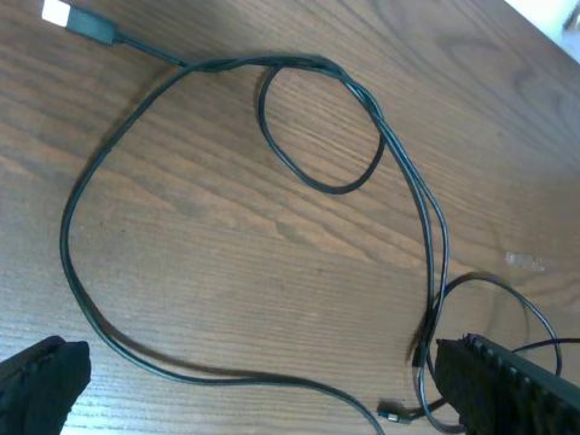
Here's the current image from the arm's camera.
Prompt: Depth estimate for pixel (39, 268), please. Measure in centimeters. Round it.
Response: It's roughly 22 cm from the lens.

Prompt: Give me the depth of pixel (231, 53). Measure in centimeters. Round it.
Response: 29 cm, roughly.

Prompt: Depth-wise, how much farther is pixel (369, 215) than pixel (149, 99) (centimeters)? Round it.
Response: Something like 10 cm.

